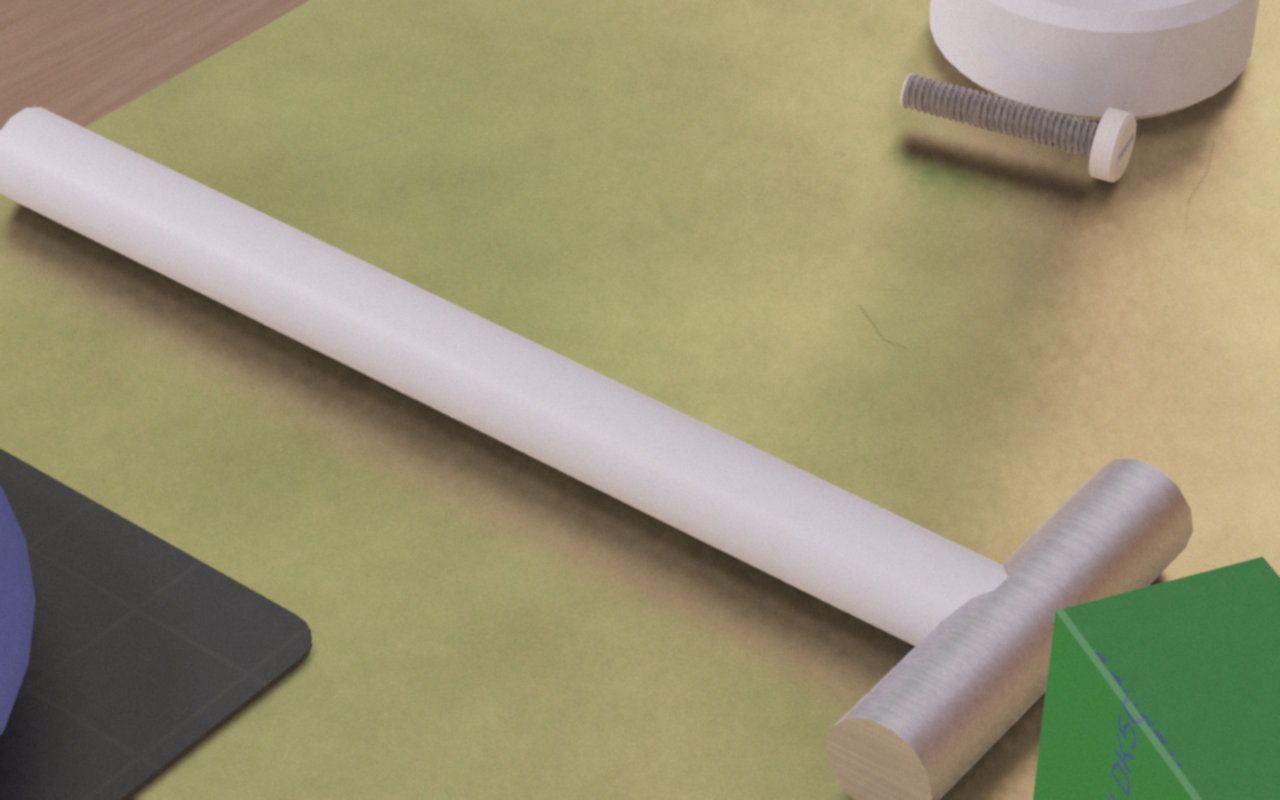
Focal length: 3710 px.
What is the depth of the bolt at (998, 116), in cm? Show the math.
Real size ≈ 6.4 cm
Opposite edges: (901, 92), (1131, 149)
Apparent size = √((1131 − 901)² + (149 − 92)²) = 237 px
Depth = focal length × real size ÷ apparent size = 3710 × 6.4 ÷ 237 = 100.2 cm
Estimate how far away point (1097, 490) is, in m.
0.845
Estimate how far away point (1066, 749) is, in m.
0.594
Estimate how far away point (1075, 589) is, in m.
0.820
